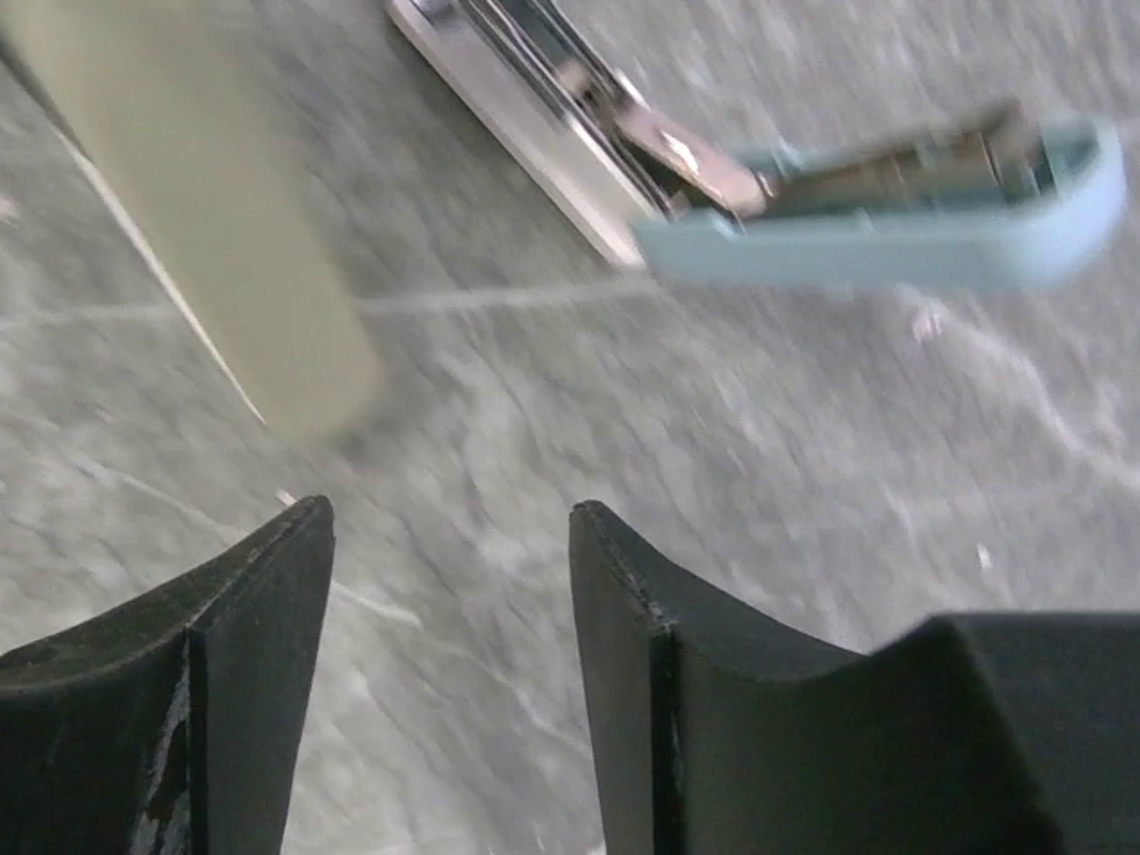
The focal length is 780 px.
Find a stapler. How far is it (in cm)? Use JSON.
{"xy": [981, 203], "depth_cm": 12.7}
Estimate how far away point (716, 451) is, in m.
0.228
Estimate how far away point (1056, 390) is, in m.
0.260
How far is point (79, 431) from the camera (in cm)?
18.7
